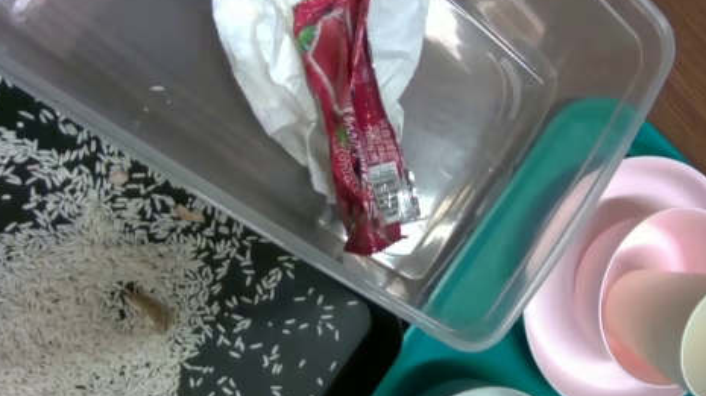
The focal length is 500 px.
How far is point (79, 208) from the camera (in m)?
0.262
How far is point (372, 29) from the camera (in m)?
0.265
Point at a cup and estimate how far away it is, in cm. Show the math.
Location: (697, 320)
Endpoints: (686, 388), (700, 274)
Apparent size = sqrt((700 - 686)^2 + (388 - 274)^2) = 115 px
Real size ≈ 6.6 cm
Depth = focal length * real size / apparent size = 500 * 6.6 / 115 = 28.7 cm
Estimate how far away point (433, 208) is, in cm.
31.7
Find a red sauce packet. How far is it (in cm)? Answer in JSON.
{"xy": [377, 199], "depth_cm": 26.9}
